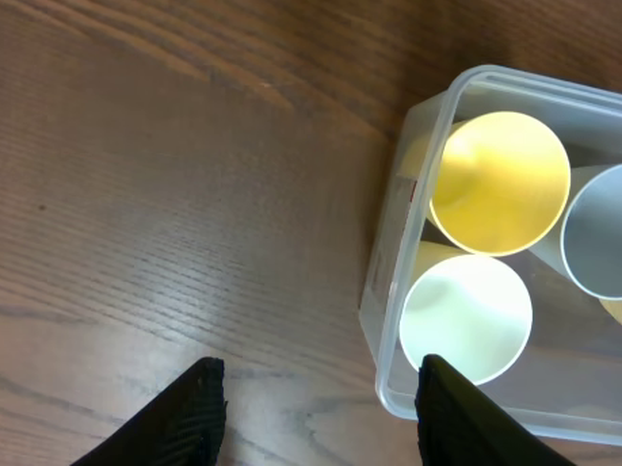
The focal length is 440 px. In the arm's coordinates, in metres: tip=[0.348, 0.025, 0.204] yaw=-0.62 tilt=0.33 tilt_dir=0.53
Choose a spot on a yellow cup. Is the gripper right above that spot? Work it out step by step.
Yellow cup: at (499, 199)
Where the gripper would land: (268, 223)
Gap right in the image ~ 0.142 m
Gap up in the image ~ 0.020 m
Image right, in the arm's axes = (cos(yaw), sin(yaw)) = (cos(-0.62), sin(-0.62)) = (0.814, -0.581)
Image up, in the arm's axes = (-sin(yaw), cos(yaw)) = (0.581, 0.814)
Move = gap right * image right + gap up * image up = 0.142 * (0.814, -0.581) + 0.020 * (0.581, 0.814) = (0.127, -0.066) m
Goal = tip + move = (0.348, 0.025) + (0.127, -0.066) = (0.475, -0.041) m
Length of the move = sqrt(0.127**2 + (-0.066)**2) = 0.143 m
Lined up (within 0.02 m)? 0.143 >= 0.02, so no
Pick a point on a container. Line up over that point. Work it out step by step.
Container: at (586, 390)
Where the gripper would land: (268, 223)
Gap right in the image ~ 0.261 m
Gap up in the image ~ -0.144 m
Image right, in the arm's axes = (cos(yaw), sin(yaw)) = (cos(-0.62), sin(-0.62)) = (0.814, -0.581)
Image up, in the arm's axes = (-sin(yaw), cos(yaw)) = (0.581, 0.814)
Move = gap right * image right + gap up * image up = 0.261 * (0.814, -0.581) + (-0.144) * (0.581, 0.814) = (0.129, -0.269) m
Goal = tip + move = (0.348, 0.025) + (0.129, -0.269) = (0.477, -0.244) m
Length of the move = sqrt(0.129**2 + (-0.269)**2) = 0.298 m
Lined up already (within 0.02 m)? 0.298 >= 0.02, so no
